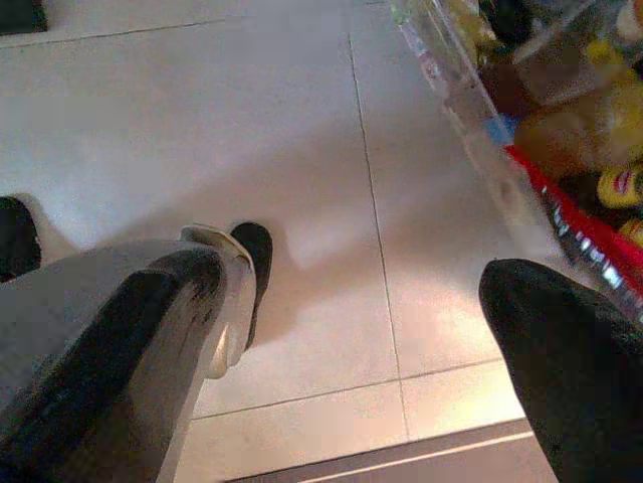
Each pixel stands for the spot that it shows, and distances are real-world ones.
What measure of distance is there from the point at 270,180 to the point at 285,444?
43.3 centimetres

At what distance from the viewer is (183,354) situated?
0.08m

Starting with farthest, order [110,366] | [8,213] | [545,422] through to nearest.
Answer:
[8,213] → [545,422] → [110,366]

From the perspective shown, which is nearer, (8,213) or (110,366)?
(110,366)

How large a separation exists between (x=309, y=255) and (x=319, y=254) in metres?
0.02

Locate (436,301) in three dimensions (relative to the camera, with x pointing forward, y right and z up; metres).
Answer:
(0.654, 0.184, -0.104)

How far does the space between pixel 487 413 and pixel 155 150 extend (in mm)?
679

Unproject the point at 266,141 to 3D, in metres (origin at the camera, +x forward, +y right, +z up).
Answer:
(0.607, -0.082, 0.142)

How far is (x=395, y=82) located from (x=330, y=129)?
121 mm

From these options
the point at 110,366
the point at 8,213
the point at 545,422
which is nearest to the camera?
the point at 110,366

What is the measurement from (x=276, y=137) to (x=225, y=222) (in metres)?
0.15

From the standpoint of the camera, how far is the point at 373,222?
63.1cm

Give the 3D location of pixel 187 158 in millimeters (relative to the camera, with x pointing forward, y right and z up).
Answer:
(602, -199, 116)

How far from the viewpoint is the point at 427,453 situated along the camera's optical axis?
0.68 m

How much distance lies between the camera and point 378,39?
0.60 metres

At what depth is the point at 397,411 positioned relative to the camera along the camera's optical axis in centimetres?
67.3

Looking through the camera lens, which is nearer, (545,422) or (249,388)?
(545,422)

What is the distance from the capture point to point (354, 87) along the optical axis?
0.61 meters

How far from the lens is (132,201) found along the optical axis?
604 millimetres

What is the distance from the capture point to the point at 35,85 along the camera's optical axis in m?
0.56

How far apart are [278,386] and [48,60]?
23.01 inches

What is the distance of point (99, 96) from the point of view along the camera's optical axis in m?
0.58
